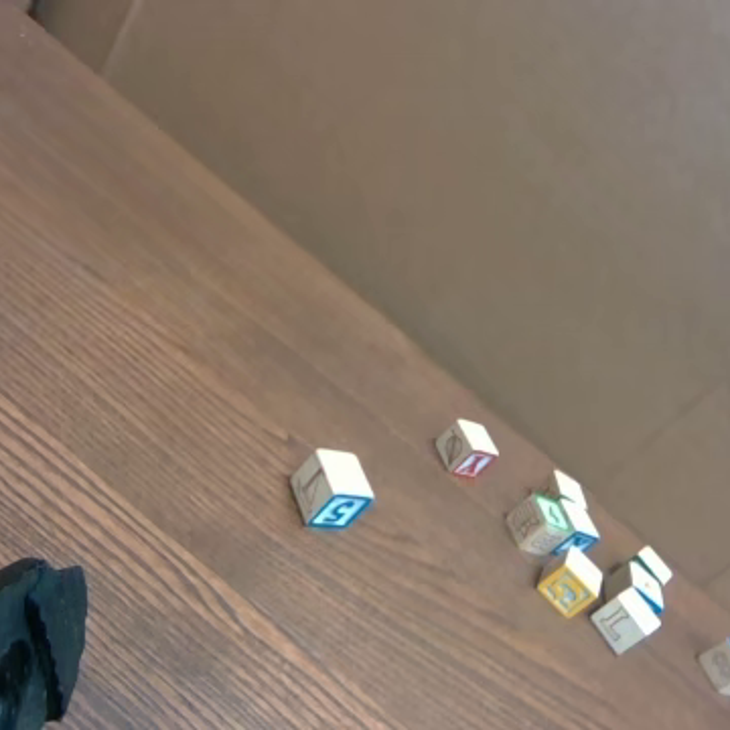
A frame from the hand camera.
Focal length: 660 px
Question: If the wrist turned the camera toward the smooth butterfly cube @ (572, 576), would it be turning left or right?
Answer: Right.

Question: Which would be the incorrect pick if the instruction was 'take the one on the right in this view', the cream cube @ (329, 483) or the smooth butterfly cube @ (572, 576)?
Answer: The cream cube.

